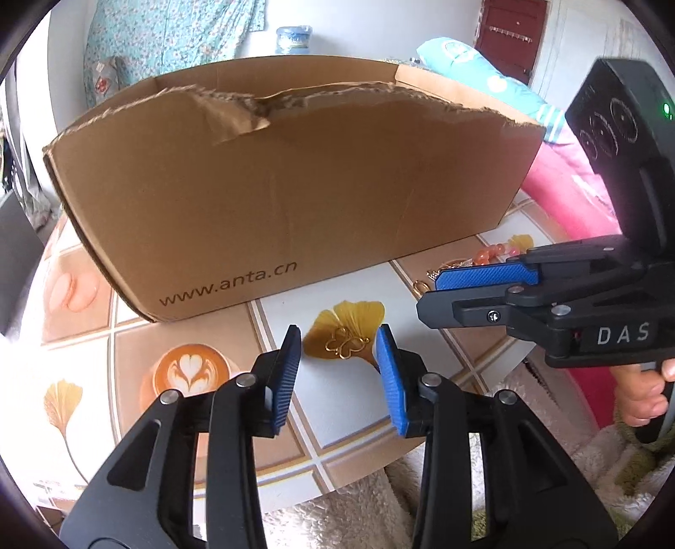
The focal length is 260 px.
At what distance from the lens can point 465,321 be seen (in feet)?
0.330

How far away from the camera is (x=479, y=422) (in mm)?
63

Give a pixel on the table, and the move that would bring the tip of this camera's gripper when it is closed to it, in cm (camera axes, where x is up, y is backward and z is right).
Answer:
[338,406], offset (-3.0, 2.0, 0.0)

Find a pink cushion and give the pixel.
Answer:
(565, 190)

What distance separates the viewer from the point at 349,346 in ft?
0.434

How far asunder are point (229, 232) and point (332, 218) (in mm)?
48

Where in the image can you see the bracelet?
(492, 253)

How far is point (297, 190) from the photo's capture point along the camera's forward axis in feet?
0.327

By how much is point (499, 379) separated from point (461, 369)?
0.029 metres

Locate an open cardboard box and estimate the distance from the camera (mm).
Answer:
[274, 190], 95 mm

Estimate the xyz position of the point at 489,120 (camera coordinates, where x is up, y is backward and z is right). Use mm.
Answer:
(82, -107, 82)

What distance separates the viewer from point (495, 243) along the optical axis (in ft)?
0.679

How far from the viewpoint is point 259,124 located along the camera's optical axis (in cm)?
6.9

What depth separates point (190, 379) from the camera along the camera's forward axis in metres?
0.107

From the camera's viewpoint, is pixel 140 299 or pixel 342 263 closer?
pixel 140 299

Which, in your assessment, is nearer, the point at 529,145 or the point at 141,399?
the point at 141,399

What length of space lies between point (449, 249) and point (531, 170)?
26.4 cm

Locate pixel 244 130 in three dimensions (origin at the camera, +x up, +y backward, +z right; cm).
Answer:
(4.4, -6.9, -3.0)

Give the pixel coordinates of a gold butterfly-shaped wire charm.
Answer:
(345, 343)

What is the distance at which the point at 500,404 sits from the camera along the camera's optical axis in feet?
0.202

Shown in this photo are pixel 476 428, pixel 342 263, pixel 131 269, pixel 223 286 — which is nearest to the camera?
pixel 476 428

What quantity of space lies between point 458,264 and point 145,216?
0.639 feet
